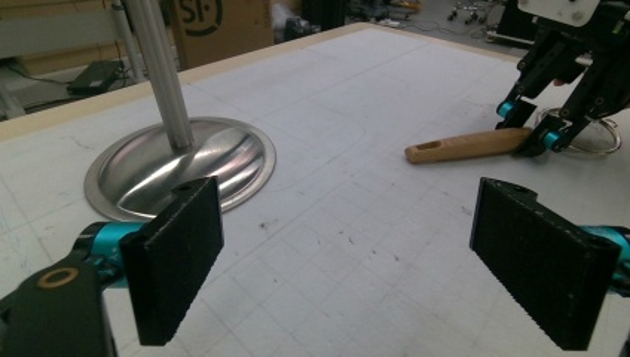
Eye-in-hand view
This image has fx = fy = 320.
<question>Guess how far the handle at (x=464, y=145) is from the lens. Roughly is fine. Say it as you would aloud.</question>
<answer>eleven inches</answer>
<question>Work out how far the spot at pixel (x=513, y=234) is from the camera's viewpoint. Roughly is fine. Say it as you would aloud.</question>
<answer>three inches</answer>
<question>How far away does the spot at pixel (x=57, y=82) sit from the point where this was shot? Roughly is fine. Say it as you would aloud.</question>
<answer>seventy-one inches</answer>
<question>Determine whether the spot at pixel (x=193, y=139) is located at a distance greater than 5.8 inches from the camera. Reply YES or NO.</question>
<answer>YES</answer>
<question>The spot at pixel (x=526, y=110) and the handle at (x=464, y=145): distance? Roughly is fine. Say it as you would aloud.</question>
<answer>three inches</answer>
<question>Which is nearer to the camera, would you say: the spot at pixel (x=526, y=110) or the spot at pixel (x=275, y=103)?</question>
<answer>the spot at pixel (x=526, y=110)</answer>
